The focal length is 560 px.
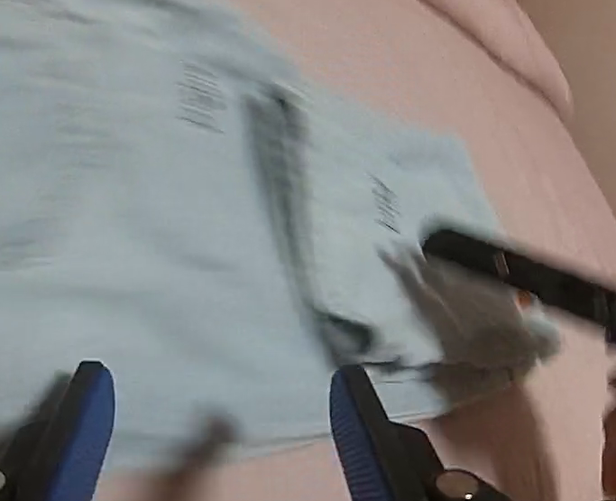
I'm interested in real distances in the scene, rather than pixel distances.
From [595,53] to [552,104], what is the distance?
1.597 ft

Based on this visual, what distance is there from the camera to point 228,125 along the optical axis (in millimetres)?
220

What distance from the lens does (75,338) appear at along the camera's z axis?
0.129 m

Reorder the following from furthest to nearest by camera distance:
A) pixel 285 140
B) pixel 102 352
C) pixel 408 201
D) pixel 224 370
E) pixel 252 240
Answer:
pixel 408 201 → pixel 285 140 → pixel 252 240 → pixel 224 370 → pixel 102 352

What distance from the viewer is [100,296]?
0.140 meters

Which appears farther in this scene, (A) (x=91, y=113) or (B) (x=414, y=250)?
(B) (x=414, y=250)

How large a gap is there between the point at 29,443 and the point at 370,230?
0.188m

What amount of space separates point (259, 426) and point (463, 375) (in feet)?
0.406

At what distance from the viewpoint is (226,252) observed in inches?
7.18

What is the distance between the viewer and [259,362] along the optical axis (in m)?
0.169

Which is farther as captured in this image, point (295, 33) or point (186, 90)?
point (295, 33)

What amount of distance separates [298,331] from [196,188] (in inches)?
2.38

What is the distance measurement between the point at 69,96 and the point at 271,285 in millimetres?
94

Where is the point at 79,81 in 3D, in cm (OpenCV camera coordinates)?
(-7.7, -5.8, 17.1)

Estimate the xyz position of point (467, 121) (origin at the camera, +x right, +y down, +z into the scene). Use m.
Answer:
(0.148, -0.115, 0.481)

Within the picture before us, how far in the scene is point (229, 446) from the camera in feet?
0.484

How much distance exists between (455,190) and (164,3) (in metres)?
0.214

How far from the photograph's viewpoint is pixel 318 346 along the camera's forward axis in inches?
7.54

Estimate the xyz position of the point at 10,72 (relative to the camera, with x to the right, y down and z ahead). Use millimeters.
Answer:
(-94, -57, 152)

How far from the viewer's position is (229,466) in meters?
0.144

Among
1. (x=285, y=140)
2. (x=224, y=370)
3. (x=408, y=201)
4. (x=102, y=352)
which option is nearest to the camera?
(x=102, y=352)

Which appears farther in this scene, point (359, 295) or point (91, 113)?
point (359, 295)

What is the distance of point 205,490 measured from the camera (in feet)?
0.441
